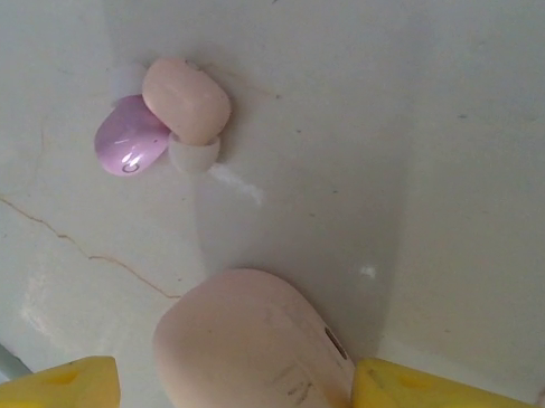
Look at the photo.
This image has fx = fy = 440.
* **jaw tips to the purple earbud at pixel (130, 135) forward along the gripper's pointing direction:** 3.4 centimeters
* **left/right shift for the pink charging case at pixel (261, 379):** 0.5 centimeters right
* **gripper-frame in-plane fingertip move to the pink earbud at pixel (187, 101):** 1.1 centimeters left, 5.2 centimeters up
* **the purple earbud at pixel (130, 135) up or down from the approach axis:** up
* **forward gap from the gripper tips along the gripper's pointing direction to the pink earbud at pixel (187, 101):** 2.9 centimeters
